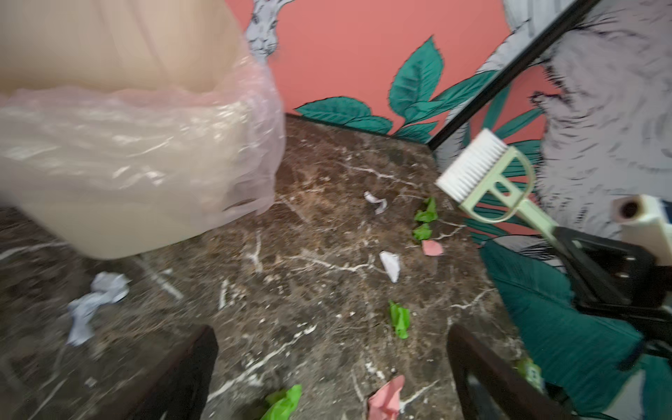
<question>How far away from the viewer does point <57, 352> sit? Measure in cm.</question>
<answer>26.0</answer>
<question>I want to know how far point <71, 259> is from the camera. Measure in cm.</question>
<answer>30.0</answer>
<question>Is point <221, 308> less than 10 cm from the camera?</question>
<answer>No</answer>
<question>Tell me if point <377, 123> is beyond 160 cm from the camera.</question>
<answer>No</answer>
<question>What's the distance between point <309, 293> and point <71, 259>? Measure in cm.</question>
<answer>32.5</answer>
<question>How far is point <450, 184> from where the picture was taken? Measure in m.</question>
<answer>0.285</answer>
